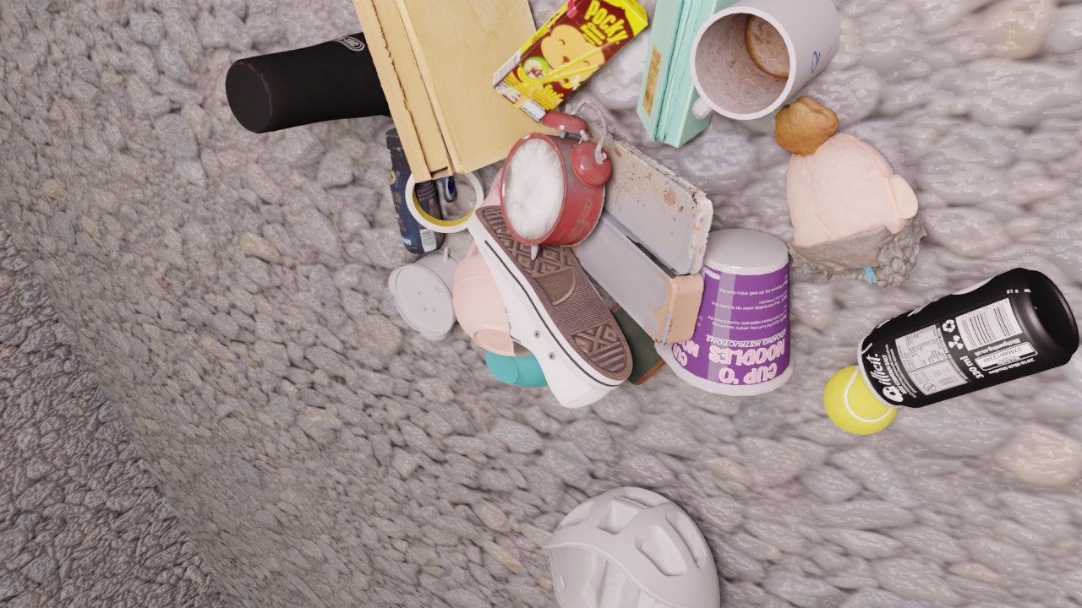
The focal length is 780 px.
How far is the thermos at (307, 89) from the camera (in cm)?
84.6
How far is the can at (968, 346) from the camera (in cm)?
63.5
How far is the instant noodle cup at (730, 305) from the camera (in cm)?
73.2
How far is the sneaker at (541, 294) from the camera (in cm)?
81.4
